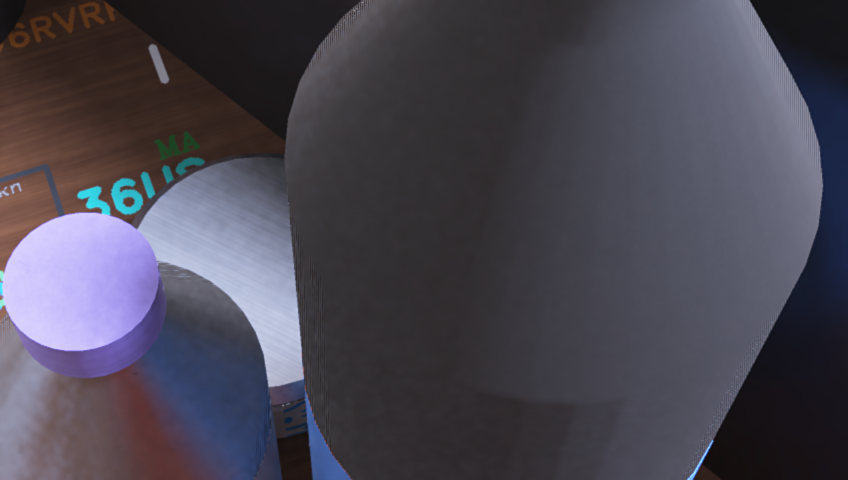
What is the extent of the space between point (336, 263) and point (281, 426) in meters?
0.232

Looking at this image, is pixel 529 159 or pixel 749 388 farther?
pixel 749 388

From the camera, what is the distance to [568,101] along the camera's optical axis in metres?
0.209

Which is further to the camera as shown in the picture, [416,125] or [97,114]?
[97,114]

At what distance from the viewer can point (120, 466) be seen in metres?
0.329

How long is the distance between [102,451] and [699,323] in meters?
0.144

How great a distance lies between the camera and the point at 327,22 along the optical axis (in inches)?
17.61

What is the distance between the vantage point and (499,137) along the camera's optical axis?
0.707 feet

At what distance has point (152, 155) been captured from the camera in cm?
52.6

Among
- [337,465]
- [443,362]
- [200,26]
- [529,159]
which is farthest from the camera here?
[200,26]

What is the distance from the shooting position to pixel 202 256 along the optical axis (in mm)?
469

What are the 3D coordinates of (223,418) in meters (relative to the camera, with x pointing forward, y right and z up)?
(0.340, -0.043, -0.038)

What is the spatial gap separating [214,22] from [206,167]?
5.0 cm

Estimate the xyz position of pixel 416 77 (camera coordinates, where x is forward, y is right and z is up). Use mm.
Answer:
(222, -1, 23)

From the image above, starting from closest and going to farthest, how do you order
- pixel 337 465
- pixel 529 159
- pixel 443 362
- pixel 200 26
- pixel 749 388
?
pixel 529 159
pixel 443 362
pixel 337 465
pixel 749 388
pixel 200 26

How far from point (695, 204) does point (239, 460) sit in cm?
15.5

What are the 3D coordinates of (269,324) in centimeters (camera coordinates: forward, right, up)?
(46.0, -4.5, -2.5)

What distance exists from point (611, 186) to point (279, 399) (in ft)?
0.820

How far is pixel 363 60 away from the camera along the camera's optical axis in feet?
0.777

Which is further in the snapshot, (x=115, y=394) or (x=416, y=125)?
(x=115, y=394)

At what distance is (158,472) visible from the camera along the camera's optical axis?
33.3 cm

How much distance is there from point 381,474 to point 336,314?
53 millimetres

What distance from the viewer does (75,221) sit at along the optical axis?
312 mm
